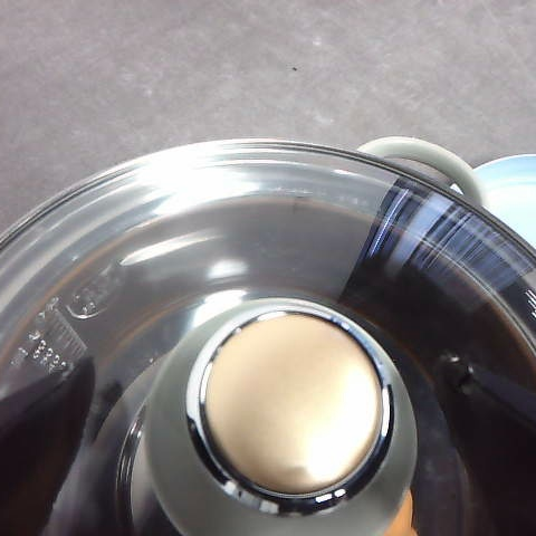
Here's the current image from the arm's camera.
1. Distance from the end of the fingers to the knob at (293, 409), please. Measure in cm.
2.2
